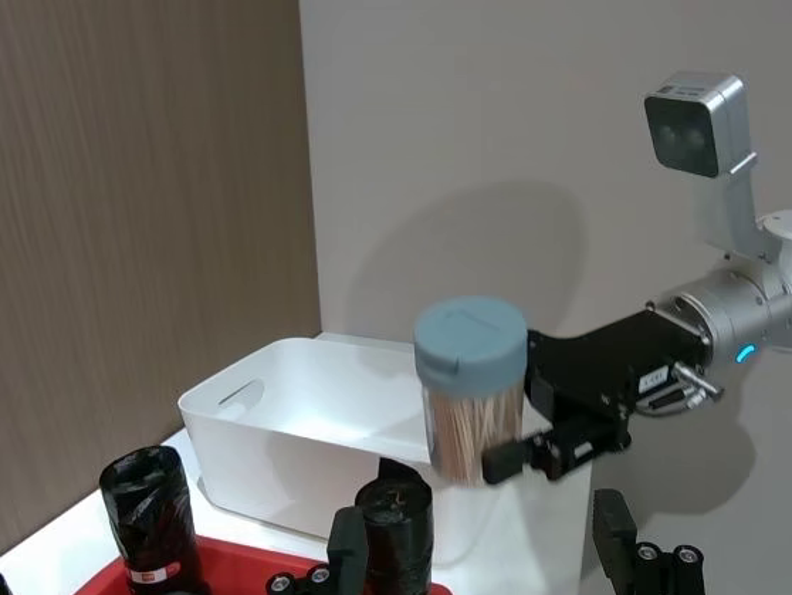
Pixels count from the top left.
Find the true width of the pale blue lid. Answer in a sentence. I'd estimate 1.9 inches.
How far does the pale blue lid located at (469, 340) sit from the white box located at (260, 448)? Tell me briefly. approx 12.4 inches
